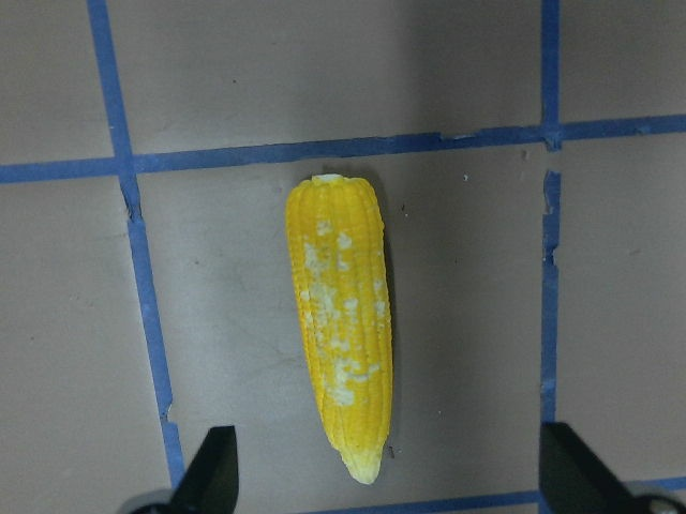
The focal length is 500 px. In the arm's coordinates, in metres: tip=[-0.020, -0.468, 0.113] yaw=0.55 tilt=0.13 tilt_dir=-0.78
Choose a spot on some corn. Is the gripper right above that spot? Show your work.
Corn: at (338, 322)
Spot straight below the gripper: (364, 330)
Error right in the picture ≈ -0.013 m
Error up in the picture ≈ 0.006 m
Picture right, in the arm's axes = (cos(yaw), sin(yaw)) = (cos(0.55), sin(0.55)) = (0.853, 0.523)
Picture up, in the arm's axes = (-sin(yaw), cos(yaw)) = (-0.523, 0.853)
Move = error right × picture right + error up × picture up = -0.013 × (0.853, 0.523) + 0.006 × (-0.523, 0.853) = (-0.014, -0.002) m
Goal = tip + move = (-0.020, -0.468) + (-0.014, -0.002) = (-0.034, -0.470) m
Distance to move = √((-0.014)² + (-0.002)²) = 0.014 m
Lined up (within 0.02 m)? 0.014 < 0.02, so yes
